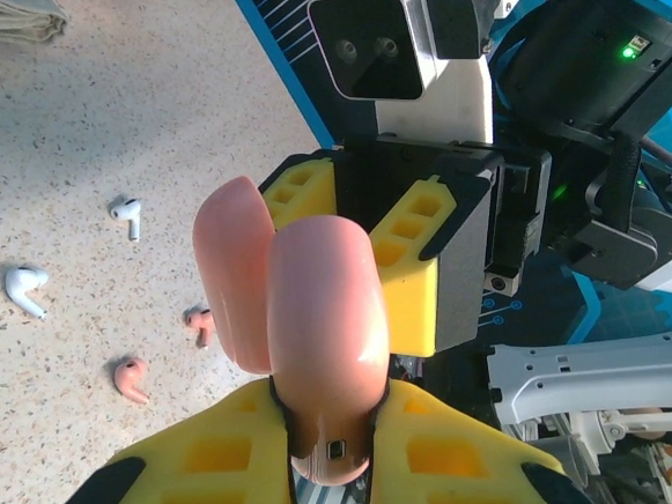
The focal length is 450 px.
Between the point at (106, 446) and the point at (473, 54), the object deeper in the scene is the point at (106, 446).
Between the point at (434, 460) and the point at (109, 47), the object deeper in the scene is the point at (109, 47).
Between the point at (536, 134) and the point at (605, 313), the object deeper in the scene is the point at (605, 313).
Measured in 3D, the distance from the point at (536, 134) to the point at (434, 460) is 0.202 meters.
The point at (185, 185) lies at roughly 0.406 meters from the camera.
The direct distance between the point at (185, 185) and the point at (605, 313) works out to 0.652 meters.
